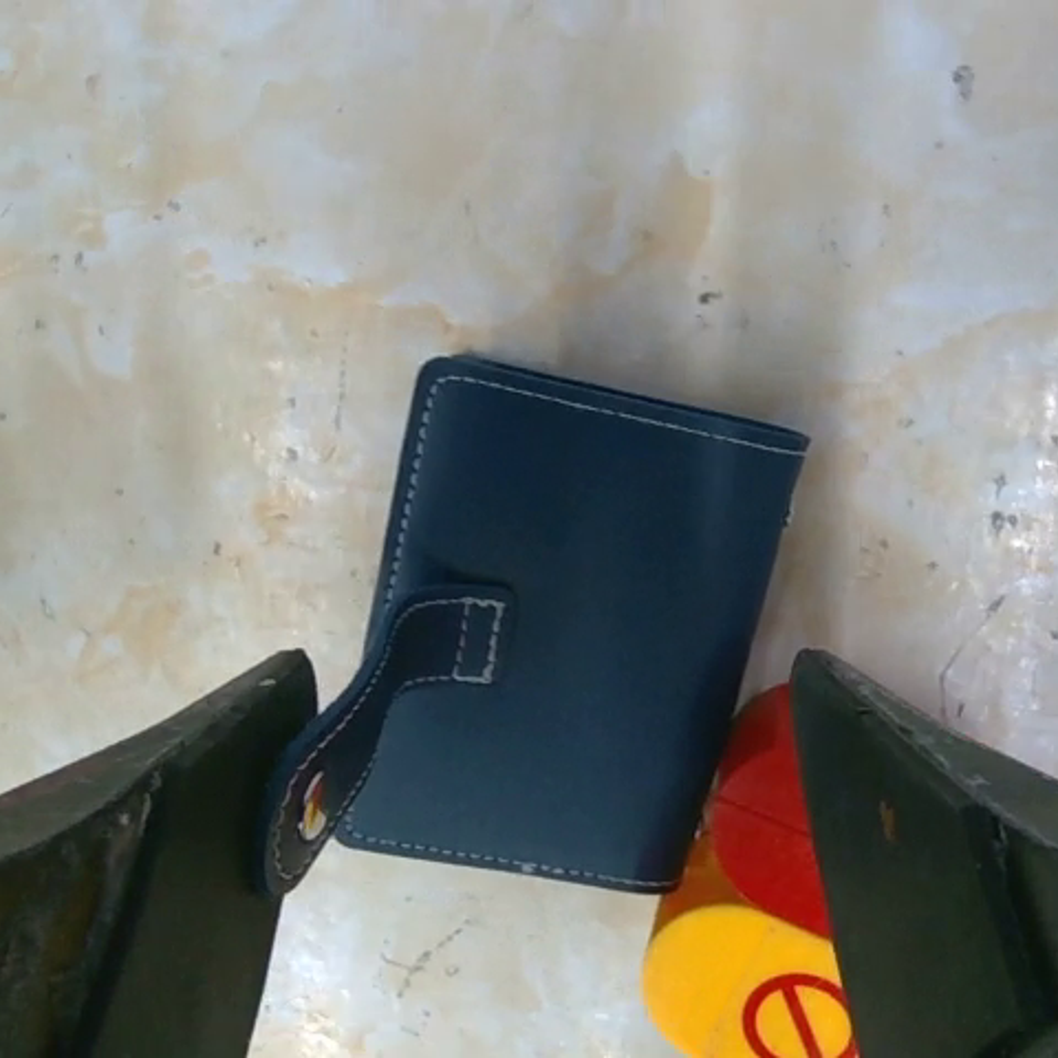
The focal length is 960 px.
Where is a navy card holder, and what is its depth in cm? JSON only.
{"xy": [510, 750], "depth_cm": 20.1}
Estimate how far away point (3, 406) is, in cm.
23.3
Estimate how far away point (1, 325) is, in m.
0.228
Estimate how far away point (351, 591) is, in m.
0.224
